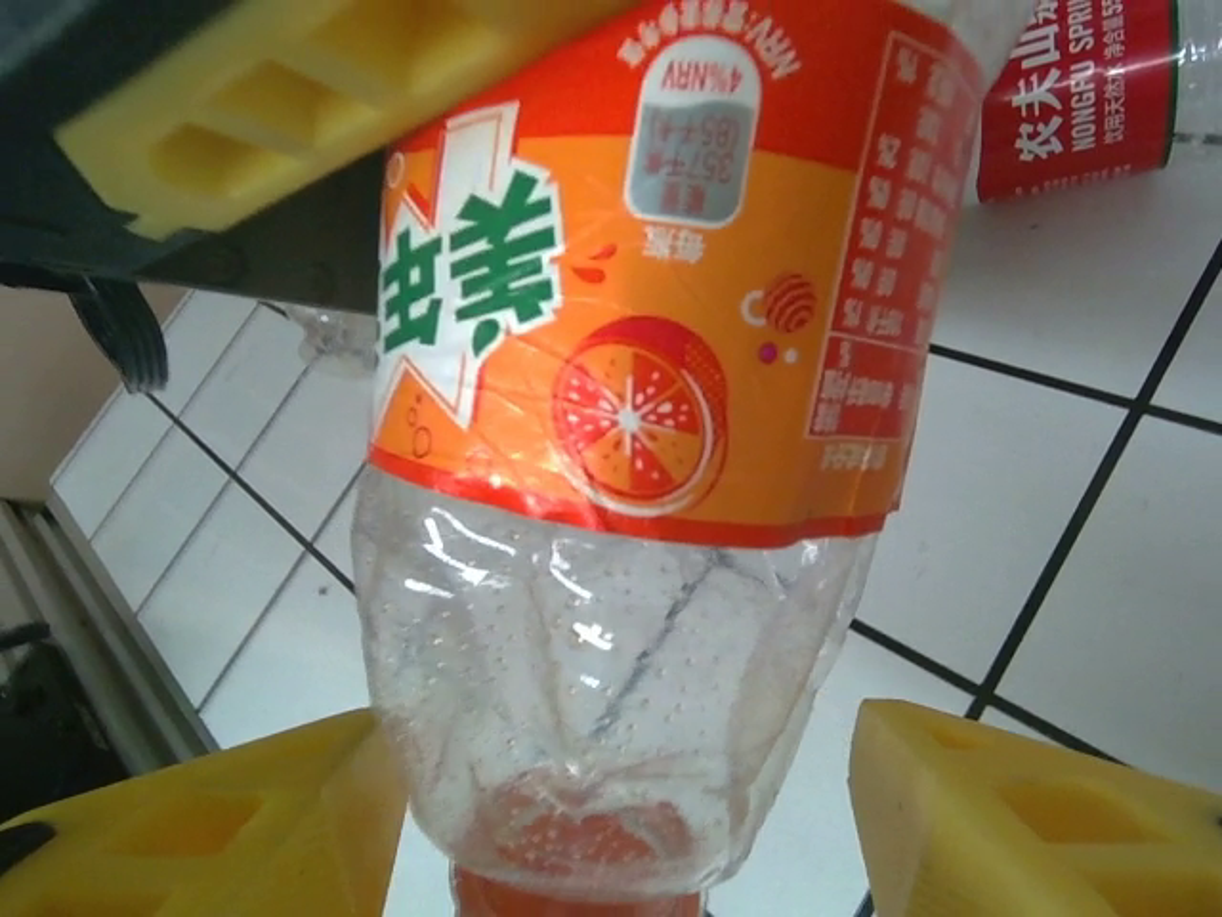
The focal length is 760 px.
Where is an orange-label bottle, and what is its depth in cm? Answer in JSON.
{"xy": [663, 253], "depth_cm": 5.7}
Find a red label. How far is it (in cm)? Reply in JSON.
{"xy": [1079, 109], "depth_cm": 22.3}
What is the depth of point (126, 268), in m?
0.074
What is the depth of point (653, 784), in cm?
6.8
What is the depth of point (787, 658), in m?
0.070
